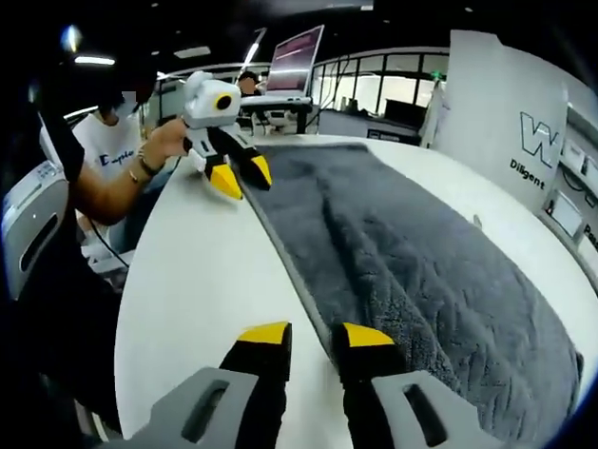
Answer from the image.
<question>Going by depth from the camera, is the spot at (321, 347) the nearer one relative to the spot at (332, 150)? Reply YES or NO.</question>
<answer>YES</answer>
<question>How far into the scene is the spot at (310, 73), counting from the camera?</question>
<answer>43.4 centimeters</answer>
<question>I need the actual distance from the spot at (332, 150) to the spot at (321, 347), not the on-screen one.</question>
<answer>44.0 centimeters</answer>
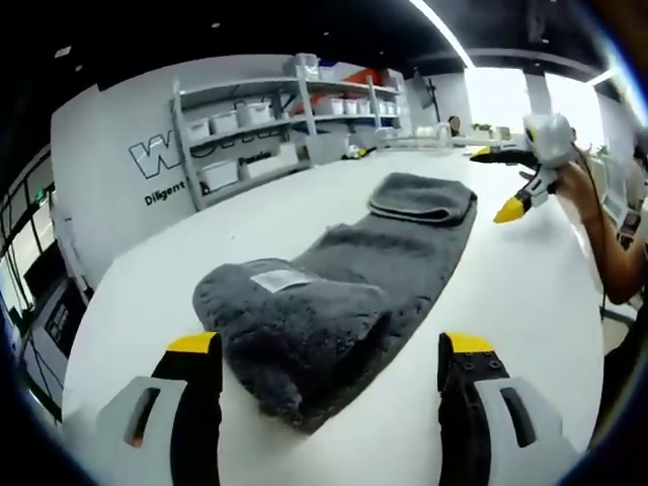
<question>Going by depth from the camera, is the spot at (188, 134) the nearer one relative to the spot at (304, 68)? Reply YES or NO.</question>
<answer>YES</answer>
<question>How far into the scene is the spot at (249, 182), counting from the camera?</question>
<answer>215.8 centimeters</answer>
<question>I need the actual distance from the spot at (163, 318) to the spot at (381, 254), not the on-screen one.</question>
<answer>30.2 centimeters</answer>
